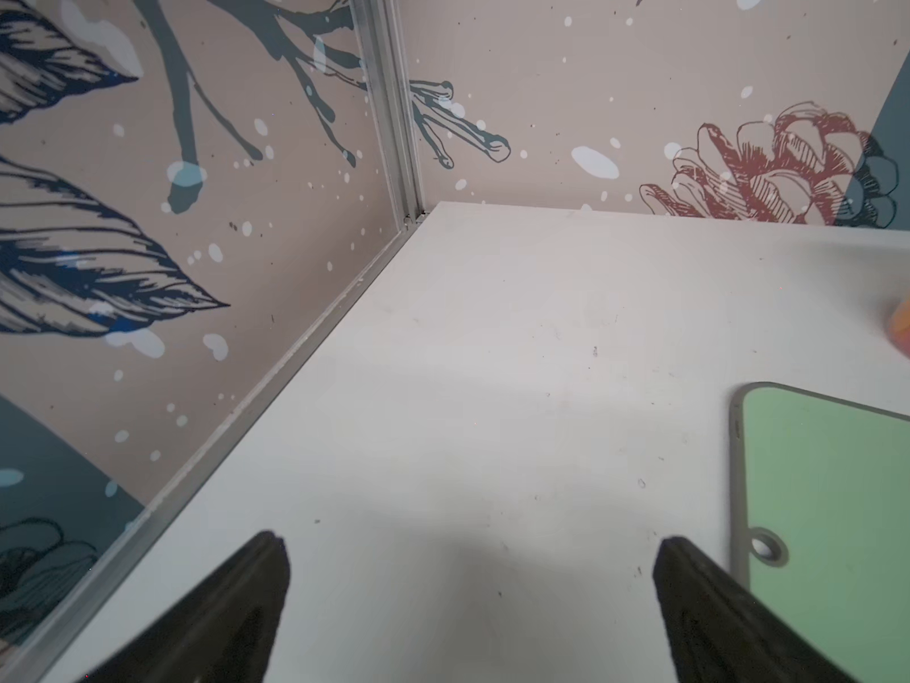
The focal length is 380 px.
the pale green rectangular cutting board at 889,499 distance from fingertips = 25.4 centimetres
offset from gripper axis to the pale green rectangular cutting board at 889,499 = 22.5 centimetres to the right; 8.0 centimetres down
